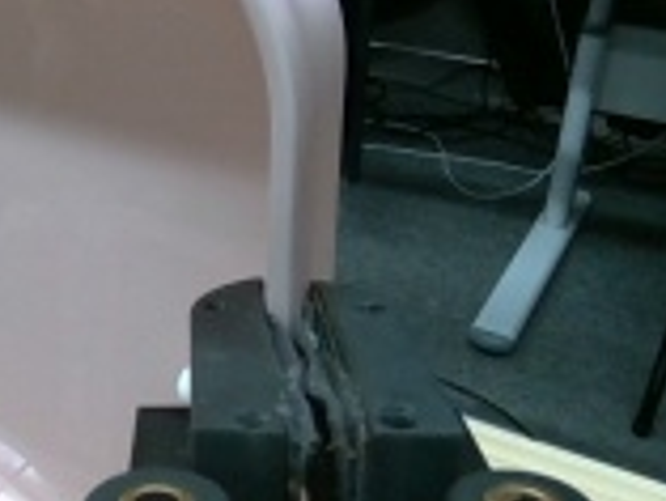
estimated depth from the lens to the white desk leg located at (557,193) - 1.678 metres.
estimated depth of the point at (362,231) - 1.738 metres.
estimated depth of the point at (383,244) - 1.705 metres.
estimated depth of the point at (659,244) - 1.731 metres.
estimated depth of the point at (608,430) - 1.333 metres.
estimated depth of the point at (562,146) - 1.637 metres.
